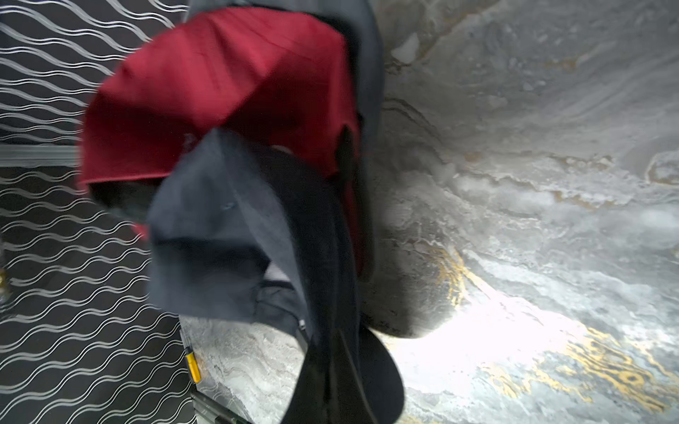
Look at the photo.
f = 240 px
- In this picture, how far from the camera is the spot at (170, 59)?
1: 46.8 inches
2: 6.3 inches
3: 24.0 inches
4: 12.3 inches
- 2: 6.3 inches
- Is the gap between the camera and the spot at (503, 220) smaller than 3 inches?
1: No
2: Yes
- 1: No
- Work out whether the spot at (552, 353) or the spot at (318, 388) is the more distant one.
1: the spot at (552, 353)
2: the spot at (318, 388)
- 1: the spot at (552, 353)
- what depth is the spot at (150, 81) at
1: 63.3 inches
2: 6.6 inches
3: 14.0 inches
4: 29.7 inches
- 2: 6.6 inches
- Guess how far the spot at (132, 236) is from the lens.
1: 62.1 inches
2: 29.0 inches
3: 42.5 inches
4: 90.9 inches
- 2: 29.0 inches
